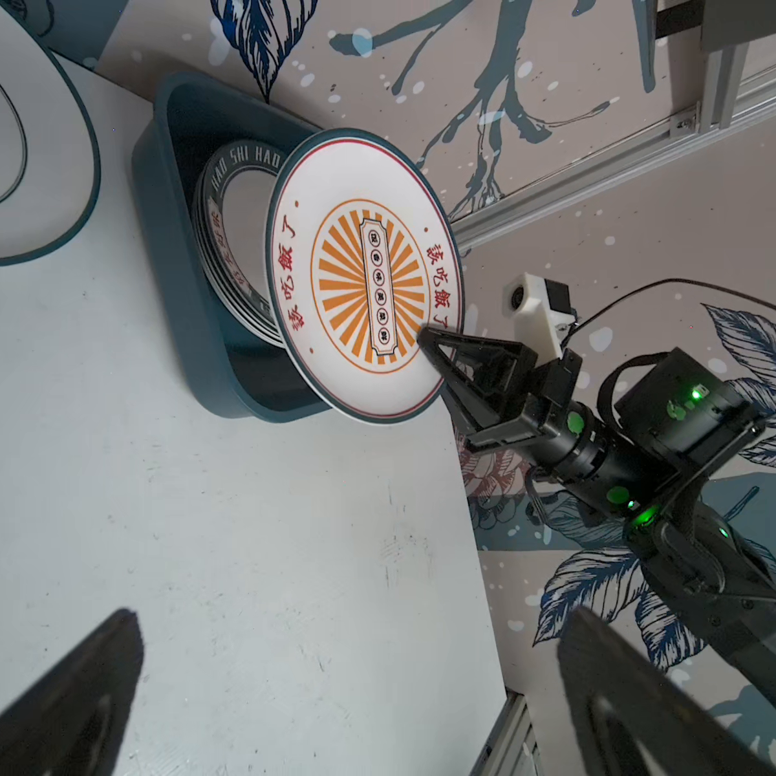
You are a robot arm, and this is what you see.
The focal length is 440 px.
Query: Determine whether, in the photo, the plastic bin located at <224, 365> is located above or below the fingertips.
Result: above
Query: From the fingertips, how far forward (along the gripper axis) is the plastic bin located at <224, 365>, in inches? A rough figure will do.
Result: approximately 8in
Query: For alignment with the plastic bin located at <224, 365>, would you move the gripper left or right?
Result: left
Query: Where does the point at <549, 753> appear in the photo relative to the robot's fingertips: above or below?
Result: below
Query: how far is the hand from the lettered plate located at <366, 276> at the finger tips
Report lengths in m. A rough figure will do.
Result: approximately 0.23m
